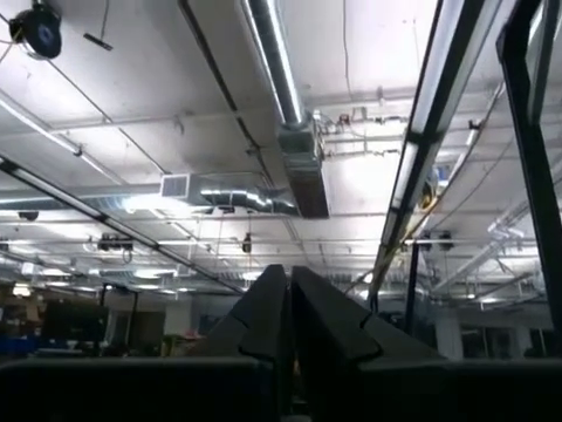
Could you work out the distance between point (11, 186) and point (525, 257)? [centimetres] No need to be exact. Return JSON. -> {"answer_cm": 523}
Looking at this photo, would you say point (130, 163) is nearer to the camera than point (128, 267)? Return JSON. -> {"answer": true}
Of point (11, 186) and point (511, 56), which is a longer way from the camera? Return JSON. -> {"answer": "point (11, 186)"}
